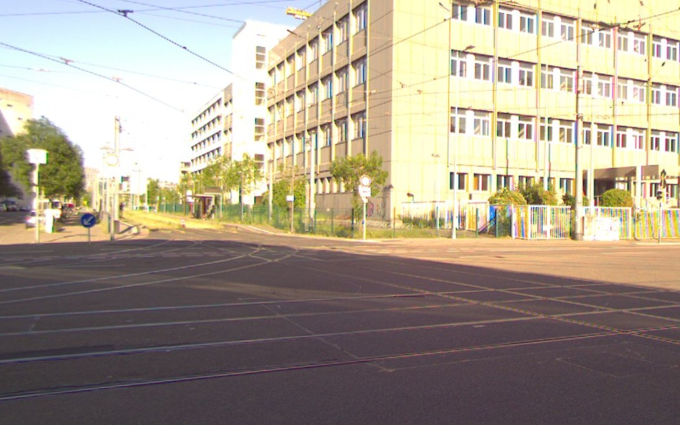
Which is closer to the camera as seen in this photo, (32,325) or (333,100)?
(32,325)

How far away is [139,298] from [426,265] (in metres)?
8.94

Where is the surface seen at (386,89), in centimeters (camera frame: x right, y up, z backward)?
(381, 952, -5164)

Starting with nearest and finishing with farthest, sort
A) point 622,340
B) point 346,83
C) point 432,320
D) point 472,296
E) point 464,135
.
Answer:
point 622,340 → point 432,320 → point 472,296 → point 464,135 → point 346,83

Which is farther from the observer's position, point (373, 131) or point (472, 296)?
point (373, 131)

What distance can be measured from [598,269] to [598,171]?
41.8 m

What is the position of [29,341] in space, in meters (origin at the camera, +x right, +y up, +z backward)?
(-3.76, -1.53, -8.70)

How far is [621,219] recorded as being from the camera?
43852 millimetres

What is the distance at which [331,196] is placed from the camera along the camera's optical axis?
209ft

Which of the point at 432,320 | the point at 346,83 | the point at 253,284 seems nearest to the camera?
the point at 432,320

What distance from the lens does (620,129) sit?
60.6 metres

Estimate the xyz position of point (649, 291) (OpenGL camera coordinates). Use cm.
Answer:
(621, -154, -1213)

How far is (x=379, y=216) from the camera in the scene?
174 feet

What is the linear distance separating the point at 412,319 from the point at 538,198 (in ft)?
113

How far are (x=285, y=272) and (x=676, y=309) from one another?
1011 centimetres

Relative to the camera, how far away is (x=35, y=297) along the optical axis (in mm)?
12918

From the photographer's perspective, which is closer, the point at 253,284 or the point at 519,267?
the point at 253,284

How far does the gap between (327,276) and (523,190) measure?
37.6 meters

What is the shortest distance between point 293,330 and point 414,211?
144ft

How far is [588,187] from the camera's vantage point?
49.6m

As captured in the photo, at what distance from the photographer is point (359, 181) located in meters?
34.4

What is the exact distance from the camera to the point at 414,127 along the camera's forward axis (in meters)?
52.1

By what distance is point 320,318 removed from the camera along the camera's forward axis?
972 cm
